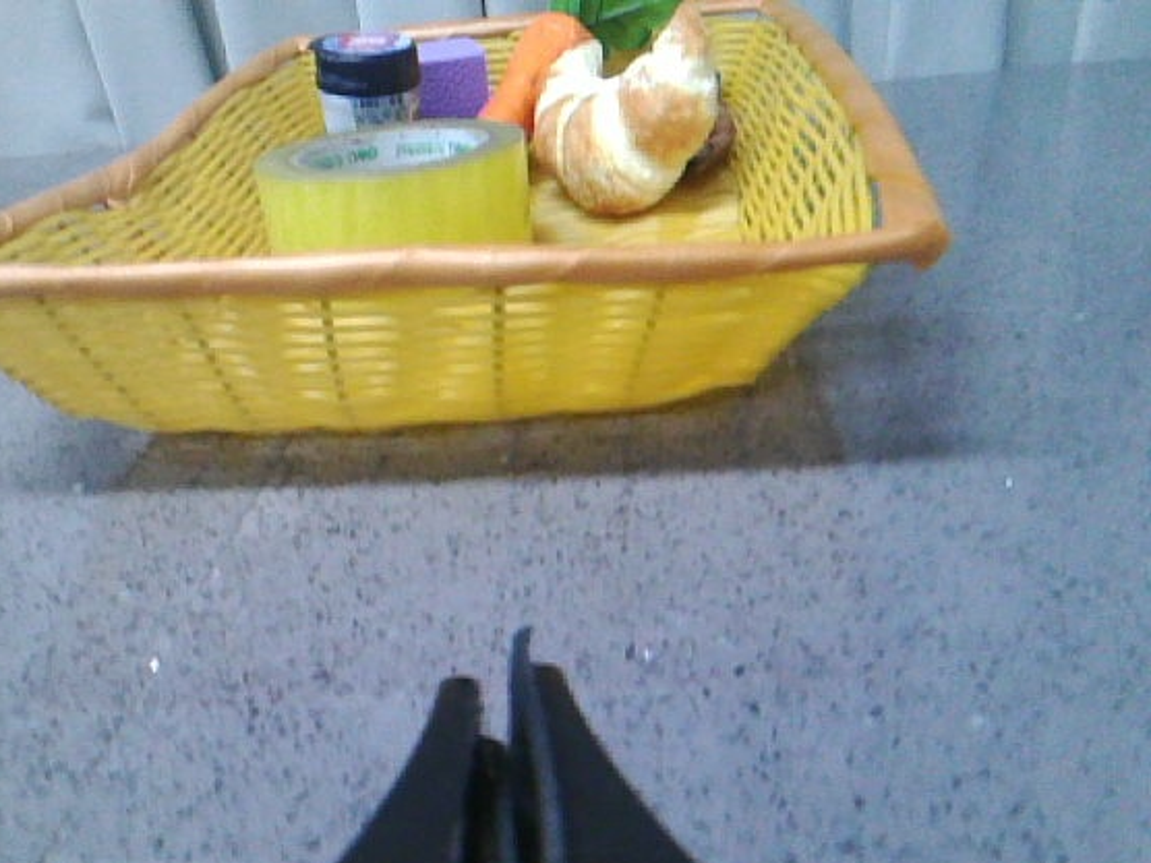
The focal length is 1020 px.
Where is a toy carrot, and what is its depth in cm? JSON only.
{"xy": [553, 36], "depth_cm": 52.3}
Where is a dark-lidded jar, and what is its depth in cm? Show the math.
Position in the image: (369, 71)
Edge pixels: (317, 86), (419, 71)
Size in the image = √((419 - 317)² + (86 - 71)²) = 103 px
True size ≈ 4.7 cm
Depth = focal length · true size / size in the image = 1020 · 4.7 / 103 = 46.5 cm
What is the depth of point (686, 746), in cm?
20.4
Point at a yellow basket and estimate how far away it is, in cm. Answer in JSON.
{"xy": [129, 290], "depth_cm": 26.5}
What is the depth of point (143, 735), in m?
0.22
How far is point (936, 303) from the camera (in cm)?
37.4
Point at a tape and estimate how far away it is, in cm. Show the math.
Position in the image: (423, 181)
Edge pixels: (260, 191), (526, 178)
Size in the image = √((526 - 260)² + (191 - 178)²) = 266 px
True size ≈ 10.4 cm
Depth = focal length · true size / size in the image = 1020 · 10.4 / 266 = 39.9 cm
